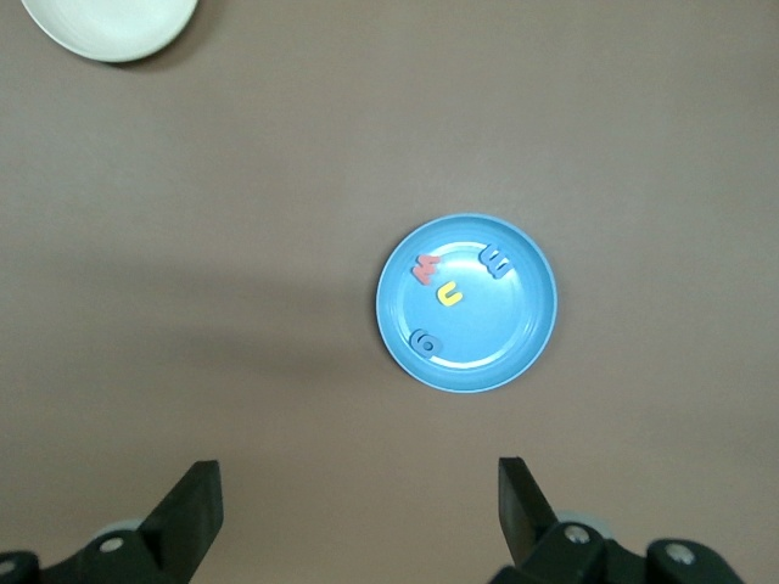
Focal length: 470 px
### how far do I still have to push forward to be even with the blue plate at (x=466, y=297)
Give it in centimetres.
37.4

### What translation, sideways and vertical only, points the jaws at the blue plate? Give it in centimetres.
right by 9.9, up by 1.3

